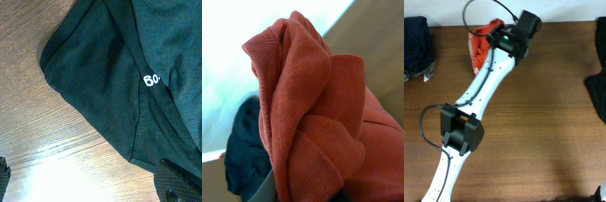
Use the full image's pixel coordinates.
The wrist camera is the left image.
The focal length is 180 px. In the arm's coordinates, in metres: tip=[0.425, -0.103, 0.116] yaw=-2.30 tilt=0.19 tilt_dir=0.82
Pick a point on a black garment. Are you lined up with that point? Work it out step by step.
Black garment: at (128, 84)
Where the gripper would land: (101, 92)
Error right in the picture ≈ 0.027 m
Error up in the picture ≈ 0.009 m
Picture right, in the arm's axes = (cos(yaw), sin(yaw)) = (cos(-2.30), sin(-2.30)) = (-0.666, -0.746)
Picture up, in the arm's axes = (-sin(yaw), cos(yaw)) = (0.746, -0.666)
Move = error right * picture right + error up * picture up = 0.027 * (-0.666, -0.746) + 0.009 * (0.746, -0.666) = (-0.011, -0.026) m
Target = tip + move = (0.425, -0.103) + (-0.011, -0.026) = (0.414, -0.129) m
Distance to move = sqrt((-0.011)^2 + (-0.026)^2) = 0.028 m
Lined up (within 0.02 m)? 0.028 >= 0.02, so no
